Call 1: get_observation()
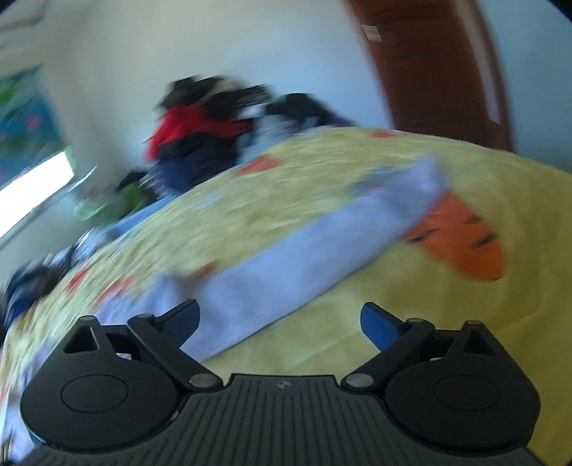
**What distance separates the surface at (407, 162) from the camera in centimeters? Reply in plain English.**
Somewhere near 27 centimetres.

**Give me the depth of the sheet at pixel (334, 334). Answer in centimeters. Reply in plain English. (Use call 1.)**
About 15 centimetres.

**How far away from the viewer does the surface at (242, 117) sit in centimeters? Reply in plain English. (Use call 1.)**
About 156 centimetres.

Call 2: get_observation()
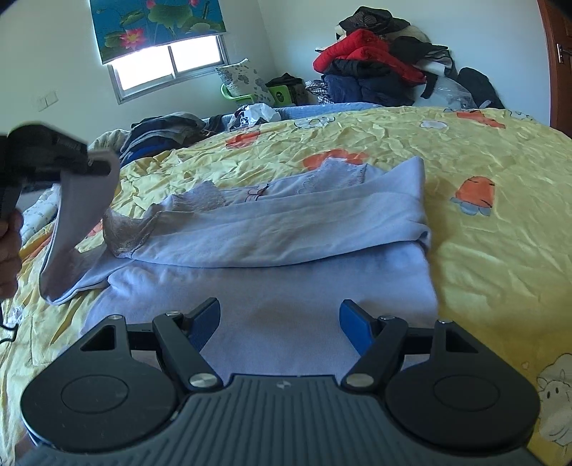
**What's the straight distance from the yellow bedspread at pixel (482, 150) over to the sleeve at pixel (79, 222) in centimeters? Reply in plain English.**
Around 55 centimetres, point to point.

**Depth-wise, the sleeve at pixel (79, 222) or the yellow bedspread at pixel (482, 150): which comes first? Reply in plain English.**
Pretty sure it's the sleeve.

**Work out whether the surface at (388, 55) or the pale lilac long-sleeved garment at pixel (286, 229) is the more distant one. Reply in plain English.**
the surface at (388, 55)

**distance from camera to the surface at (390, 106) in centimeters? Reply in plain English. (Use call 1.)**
About 166 centimetres.

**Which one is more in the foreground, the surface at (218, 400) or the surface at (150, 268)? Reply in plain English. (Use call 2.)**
The surface at (218, 400).

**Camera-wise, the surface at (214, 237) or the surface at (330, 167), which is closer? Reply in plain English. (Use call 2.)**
the surface at (214, 237)

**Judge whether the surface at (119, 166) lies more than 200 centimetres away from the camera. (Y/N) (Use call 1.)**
Y

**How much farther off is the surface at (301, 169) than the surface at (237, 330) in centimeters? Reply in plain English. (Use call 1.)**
Approximately 21 centimetres.

